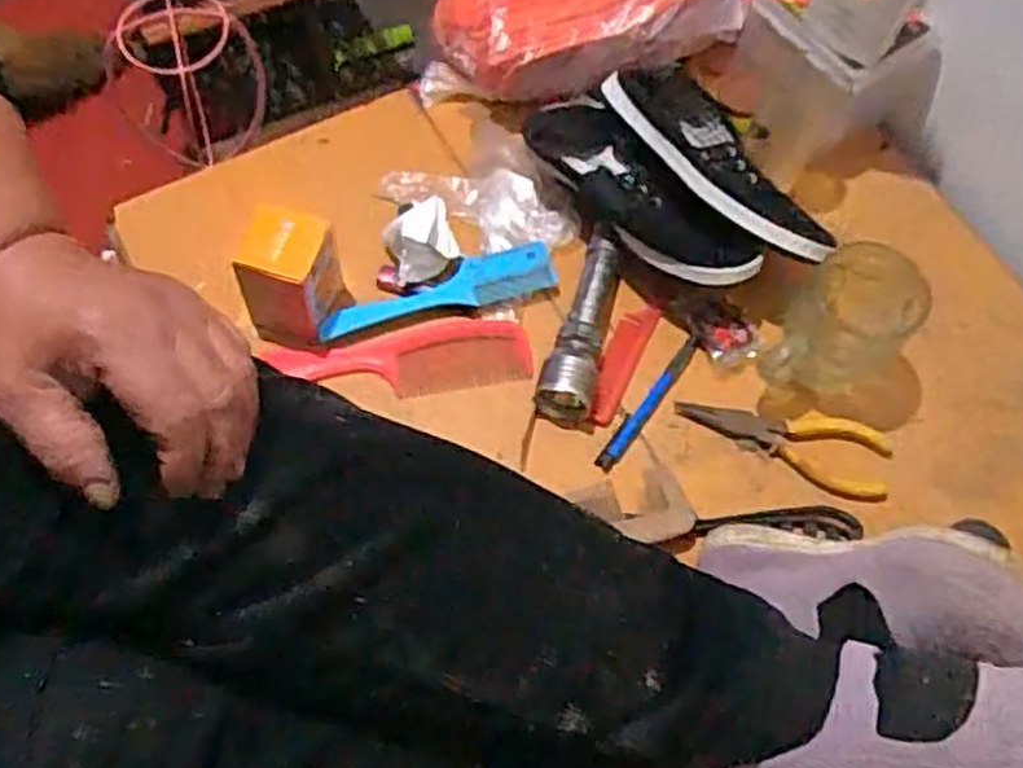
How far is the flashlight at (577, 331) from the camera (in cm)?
66.2
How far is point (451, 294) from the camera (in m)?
0.669
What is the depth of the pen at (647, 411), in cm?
65.2
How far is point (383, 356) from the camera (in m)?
0.647
